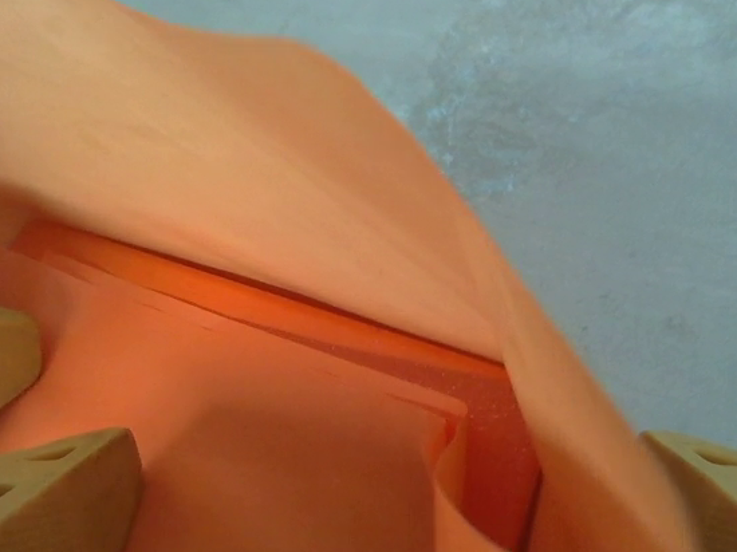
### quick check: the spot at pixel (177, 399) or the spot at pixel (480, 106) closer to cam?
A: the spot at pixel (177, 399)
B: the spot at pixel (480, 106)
A: the spot at pixel (177, 399)

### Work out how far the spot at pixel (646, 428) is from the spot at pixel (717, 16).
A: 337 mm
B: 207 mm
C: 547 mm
B: 207 mm

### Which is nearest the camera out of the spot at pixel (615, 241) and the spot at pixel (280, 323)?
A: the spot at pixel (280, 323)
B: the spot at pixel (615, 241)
A: the spot at pixel (280, 323)

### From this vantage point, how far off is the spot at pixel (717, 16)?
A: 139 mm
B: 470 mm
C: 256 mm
C: 256 mm

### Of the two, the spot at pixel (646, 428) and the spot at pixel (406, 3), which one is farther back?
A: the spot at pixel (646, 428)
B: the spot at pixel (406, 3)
B: the spot at pixel (406, 3)

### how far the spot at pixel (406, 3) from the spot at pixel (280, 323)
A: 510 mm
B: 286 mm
B: 286 mm

